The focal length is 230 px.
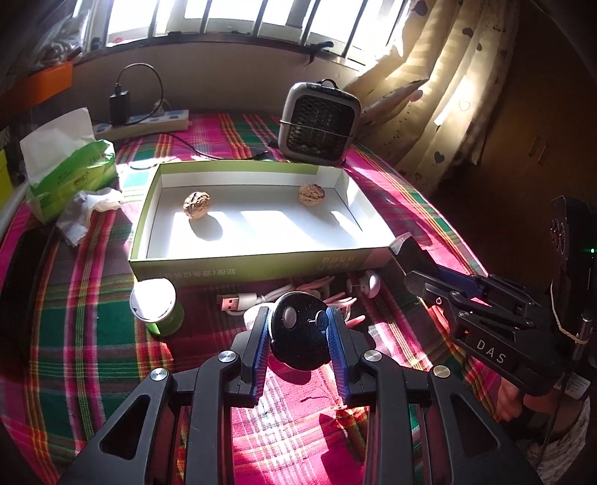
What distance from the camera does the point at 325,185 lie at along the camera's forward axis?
1.031ft

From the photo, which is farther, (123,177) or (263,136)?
(263,136)

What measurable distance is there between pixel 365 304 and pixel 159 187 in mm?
255

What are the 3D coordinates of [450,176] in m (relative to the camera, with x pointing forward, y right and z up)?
(0.828, 0.689, 0.349)

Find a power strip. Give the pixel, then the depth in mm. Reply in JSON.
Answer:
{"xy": [142, 125], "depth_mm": 316}

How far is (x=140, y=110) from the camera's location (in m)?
0.401

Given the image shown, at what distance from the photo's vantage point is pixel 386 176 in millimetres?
428

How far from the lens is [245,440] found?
4.27 inches

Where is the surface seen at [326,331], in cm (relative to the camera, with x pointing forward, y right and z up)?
(11.0, 1.4, -3.9)

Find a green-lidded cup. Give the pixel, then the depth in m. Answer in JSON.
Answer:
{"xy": [157, 306], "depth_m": 0.123}

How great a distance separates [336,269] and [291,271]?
45 mm

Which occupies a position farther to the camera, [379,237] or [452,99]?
[452,99]

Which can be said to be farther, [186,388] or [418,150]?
[418,150]

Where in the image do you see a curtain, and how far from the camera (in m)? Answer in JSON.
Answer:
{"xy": [448, 93], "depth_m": 0.523}

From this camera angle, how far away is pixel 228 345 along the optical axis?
0.150 m

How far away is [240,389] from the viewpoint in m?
0.065

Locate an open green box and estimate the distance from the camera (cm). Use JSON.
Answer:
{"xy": [157, 261], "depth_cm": 13.6}

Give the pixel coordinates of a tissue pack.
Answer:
[71, 168]

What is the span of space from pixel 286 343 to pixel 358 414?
9.7 centimetres

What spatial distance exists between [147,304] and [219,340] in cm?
5.8

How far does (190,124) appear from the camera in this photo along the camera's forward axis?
1.282 ft

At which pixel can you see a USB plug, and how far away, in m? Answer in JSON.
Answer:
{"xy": [239, 302], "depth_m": 0.159}

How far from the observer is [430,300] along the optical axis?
147 millimetres
